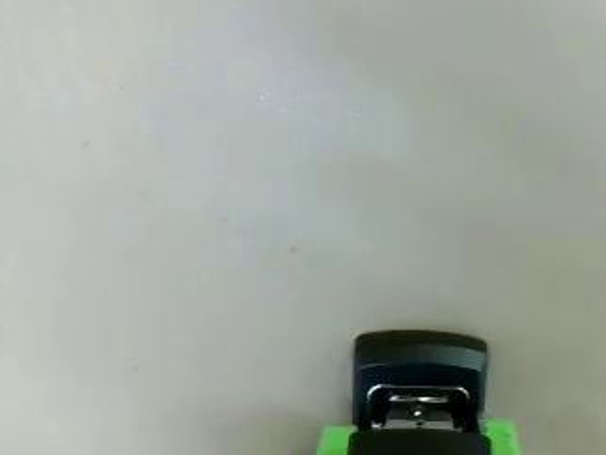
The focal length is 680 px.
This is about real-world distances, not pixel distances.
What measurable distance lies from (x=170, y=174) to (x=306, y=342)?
53 millimetres

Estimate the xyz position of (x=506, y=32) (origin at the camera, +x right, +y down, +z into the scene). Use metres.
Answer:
(0.044, -0.044, 0.143)

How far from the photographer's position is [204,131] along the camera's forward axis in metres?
0.16

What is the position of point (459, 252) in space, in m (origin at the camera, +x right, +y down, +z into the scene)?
(0.036, 0.006, 0.155)

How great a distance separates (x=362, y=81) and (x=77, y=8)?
74mm

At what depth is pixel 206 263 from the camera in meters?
0.17

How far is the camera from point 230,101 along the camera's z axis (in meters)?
0.16

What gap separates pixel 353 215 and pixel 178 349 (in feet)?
0.19

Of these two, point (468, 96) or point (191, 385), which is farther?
point (191, 385)

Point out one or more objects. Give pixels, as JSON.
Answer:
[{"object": "black stapler", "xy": [416, 427]}]

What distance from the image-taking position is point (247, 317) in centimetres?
16.7

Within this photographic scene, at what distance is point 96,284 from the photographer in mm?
172

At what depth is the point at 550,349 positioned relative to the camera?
0.16 metres

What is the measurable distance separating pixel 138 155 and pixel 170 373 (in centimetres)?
5.7

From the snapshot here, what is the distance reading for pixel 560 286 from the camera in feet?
0.50

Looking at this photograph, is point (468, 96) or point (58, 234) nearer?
point (468, 96)

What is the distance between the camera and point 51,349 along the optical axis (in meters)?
0.18
